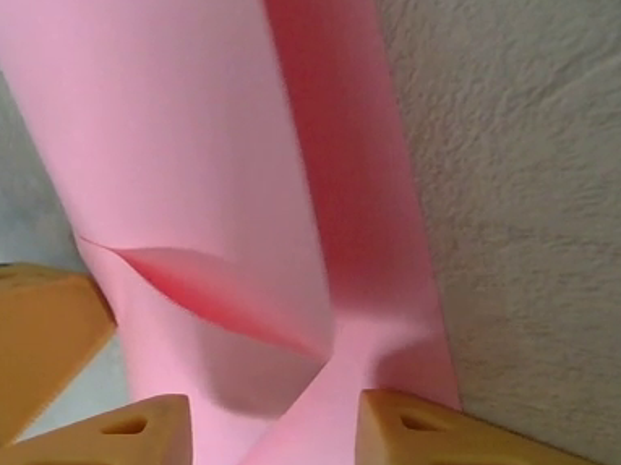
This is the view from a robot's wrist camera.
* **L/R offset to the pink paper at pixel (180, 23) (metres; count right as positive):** -0.013
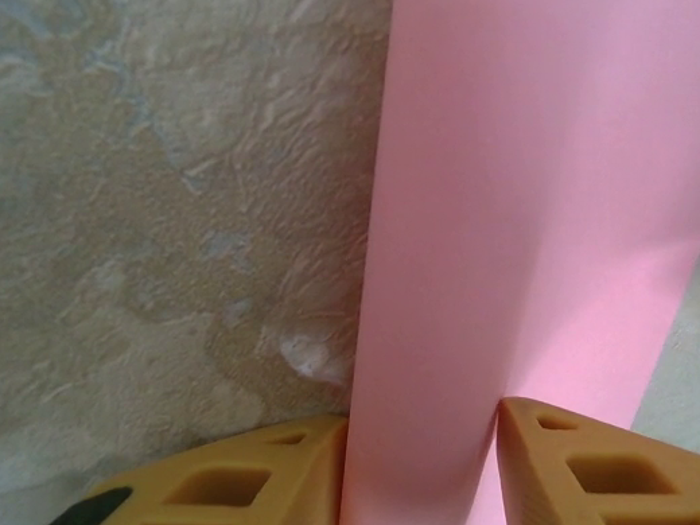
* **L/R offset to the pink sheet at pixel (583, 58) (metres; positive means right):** +0.025
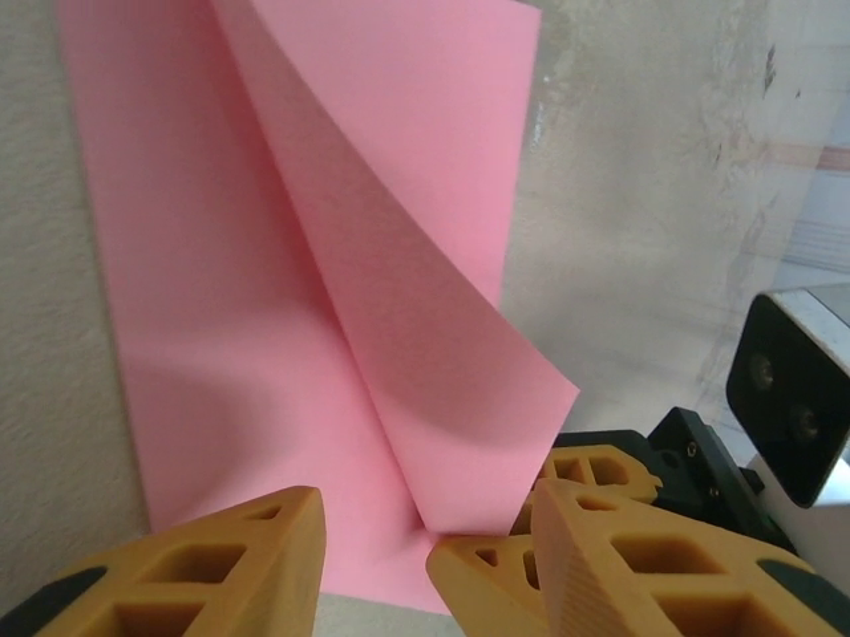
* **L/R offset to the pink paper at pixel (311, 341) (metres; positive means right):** -0.023
